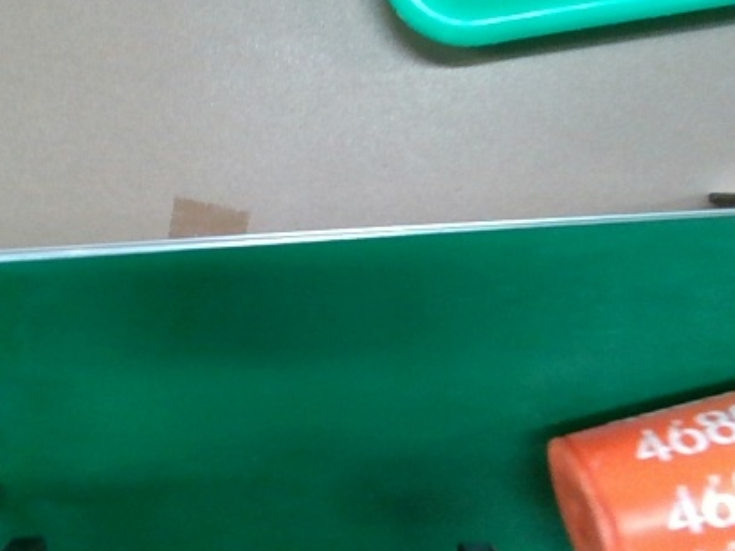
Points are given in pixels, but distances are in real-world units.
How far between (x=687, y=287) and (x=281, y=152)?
0.142 meters

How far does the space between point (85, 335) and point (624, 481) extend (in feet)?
0.492

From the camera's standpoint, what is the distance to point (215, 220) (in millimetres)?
262

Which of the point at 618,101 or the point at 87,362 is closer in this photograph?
the point at 87,362

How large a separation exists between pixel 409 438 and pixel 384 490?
1.8 cm

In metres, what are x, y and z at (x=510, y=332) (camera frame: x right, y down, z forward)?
(0.040, 0.016, 0.201)

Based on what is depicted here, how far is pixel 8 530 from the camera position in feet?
0.658

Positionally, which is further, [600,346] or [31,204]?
[31,204]

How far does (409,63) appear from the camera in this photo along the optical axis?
25.8cm

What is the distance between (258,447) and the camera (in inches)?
7.92

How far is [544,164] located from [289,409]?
0.135 m

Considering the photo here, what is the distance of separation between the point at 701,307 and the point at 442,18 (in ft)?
0.389

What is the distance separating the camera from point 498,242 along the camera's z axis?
0.197m

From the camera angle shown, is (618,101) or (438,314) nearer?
(438,314)

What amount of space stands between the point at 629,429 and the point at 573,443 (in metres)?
0.016

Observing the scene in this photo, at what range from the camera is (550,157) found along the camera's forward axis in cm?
26.5

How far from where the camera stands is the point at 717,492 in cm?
17.7

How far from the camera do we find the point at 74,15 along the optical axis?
249mm

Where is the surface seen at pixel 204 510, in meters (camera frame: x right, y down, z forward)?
(-0.049, 0.071, 0.203)

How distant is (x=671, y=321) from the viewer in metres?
0.203

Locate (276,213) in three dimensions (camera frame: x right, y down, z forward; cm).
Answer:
(-3.5, -2.3, 26.3)
